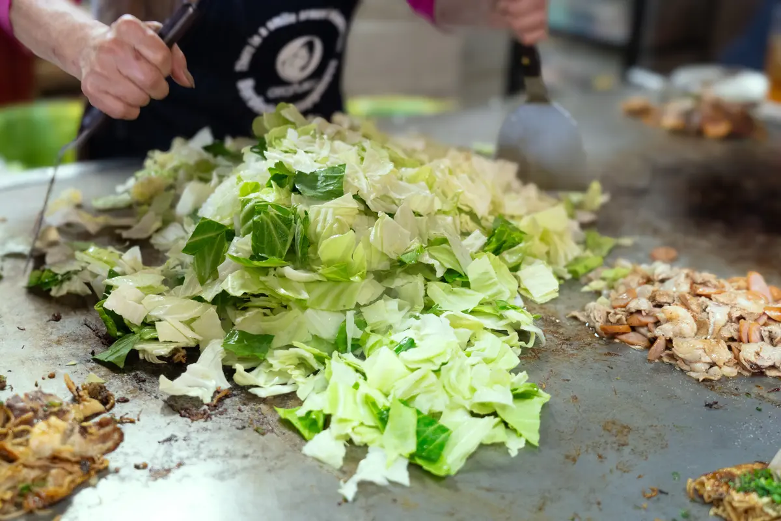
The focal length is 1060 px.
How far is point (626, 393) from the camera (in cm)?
78.5
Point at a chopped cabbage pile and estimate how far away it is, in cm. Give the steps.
Position in the image: (338, 284)
Edge pixels: (49, 222), (537, 327)
Span in pixels = √((537 - 49)² + (327 - 222)²) = 499 px
True span ≈ 39.0 cm
Depth = focal length × true span / span in pixels = 1060 × 39.0 / 499 = 82.8 cm
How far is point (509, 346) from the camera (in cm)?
81.3
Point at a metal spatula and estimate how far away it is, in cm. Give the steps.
Position in the image: (542, 136)
Edge pixels: (522, 47), (559, 189)
Span in pixels = √((559 - 522)² + (189 - 47)²) = 147 px
True span ≈ 15.0 cm
Depth = focal length × true span / span in pixels = 1060 × 15.0 / 147 = 108.2 cm
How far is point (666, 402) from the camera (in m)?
0.78
